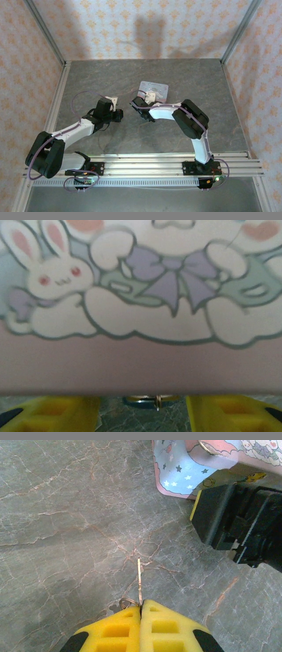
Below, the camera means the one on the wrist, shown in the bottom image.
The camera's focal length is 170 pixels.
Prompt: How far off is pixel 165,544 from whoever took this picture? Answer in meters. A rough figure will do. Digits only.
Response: 0.19

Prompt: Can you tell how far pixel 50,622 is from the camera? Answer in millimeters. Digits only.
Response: 134

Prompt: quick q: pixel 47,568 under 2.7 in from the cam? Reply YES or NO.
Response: NO

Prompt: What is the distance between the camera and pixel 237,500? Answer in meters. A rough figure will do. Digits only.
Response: 0.15

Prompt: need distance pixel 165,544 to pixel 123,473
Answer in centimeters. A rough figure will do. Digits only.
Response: 9

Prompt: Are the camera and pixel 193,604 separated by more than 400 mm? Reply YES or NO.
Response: NO

